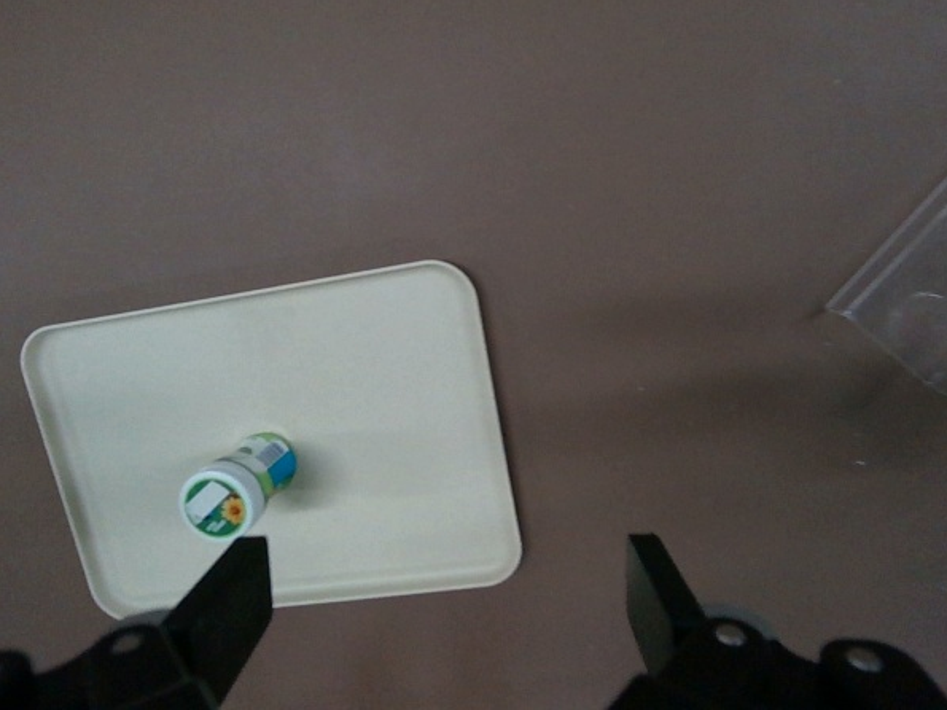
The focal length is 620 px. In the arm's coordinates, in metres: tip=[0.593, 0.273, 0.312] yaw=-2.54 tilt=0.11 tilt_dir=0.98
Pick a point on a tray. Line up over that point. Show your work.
Tray: at (371, 378)
Going straight down, the gripper lands at: (520, 327)
Offset right in the image ~ -0.118 m
Offset up in the image ~ -0.040 m
Image right, in the arm's axes = (cos(yaw), sin(yaw)) = (cos(-2.54), sin(-2.54)) = (-0.824, -0.566)
Image up, in the arm's axes = (-sin(yaw), cos(yaw)) = (0.566, -0.824)
Move = offset right * image right + offset up * image up = -0.118 * (-0.824, -0.566) + (-0.040) * (0.566, -0.824) = (0.075, 0.100) m
Target = tip + move = (0.593, 0.273) + (0.075, 0.100) = (0.668, 0.373) m
Distance to move = sqrt(0.075**2 + 0.100**2) = 0.125 m
Lined up before moving (within 0.02 m)? 0.125 >= 0.02, so no
